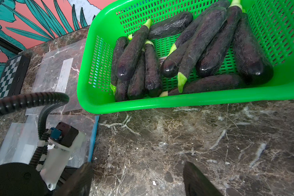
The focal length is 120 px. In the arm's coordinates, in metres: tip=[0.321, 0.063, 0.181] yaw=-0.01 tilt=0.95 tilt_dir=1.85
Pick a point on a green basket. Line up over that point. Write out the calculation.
Green basket: pixel (171, 103)
Spot straight below the gripper: (170, 161)
Error right in the picture ≈ 0.024 m
Error up in the picture ≈ 0.073 m
Picture right, in the arm's axes = (cos(yaw), sin(yaw)) = (cos(-0.01), sin(-0.01)) = (1.000, -0.010)
Picture up, in the arm's axes = (-sin(yaw), cos(yaw)) = (0.010, 1.000)
Move = error right · picture right + error up · picture up = 0.024 · (1.000, -0.010) + 0.073 · (0.010, 1.000) = (0.025, 0.073) m
Target = tip + move = (0.321, 0.063) + (0.025, 0.073) = (0.346, 0.136) m
Distance to move = √(0.025² + 0.073²) = 0.077 m
Lined up before moving (within 0.02 m)? 0.077 ≥ 0.02, so no
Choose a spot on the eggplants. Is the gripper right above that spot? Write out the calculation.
Eggplants: pixel (204, 40)
Spot straight below the gripper: (170, 161)
Error right in the picture ≈ 0.092 m
Error up in the picture ≈ 0.191 m
Picture right, in the arm's axes = (cos(yaw), sin(yaw)) = (cos(-0.01), sin(-0.01)) = (1.000, -0.010)
Picture up, in the arm's axes = (-sin(yaw), cos(yaw)) = (0.010, 1.000)
Move = error right · picture right + error up · picture up = 0.092 · (1.000, -0.010) + 0.191 · (0.010, 1.000) = (0.094, 0.190) m
Target = tip + move = (0.321, 0.063) + (0.094, 0.190) = (0.415, 0.253) m
Distance to move = √(0.094² + 0.190²) = 0.212 m
Lined up (within 0.02 m)? 0.212 ≥ 0.02, so no
